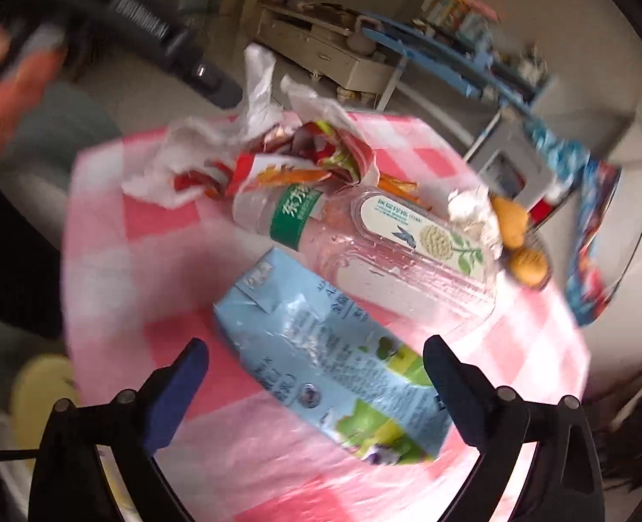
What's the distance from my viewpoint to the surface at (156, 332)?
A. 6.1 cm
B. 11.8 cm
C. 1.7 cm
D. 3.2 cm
B

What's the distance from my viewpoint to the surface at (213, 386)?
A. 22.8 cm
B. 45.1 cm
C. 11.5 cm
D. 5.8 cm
C

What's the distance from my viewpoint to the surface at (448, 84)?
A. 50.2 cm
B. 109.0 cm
B

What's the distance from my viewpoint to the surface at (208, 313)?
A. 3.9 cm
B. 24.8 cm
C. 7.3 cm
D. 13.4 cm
D

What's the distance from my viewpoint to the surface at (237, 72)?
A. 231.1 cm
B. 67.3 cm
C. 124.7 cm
C

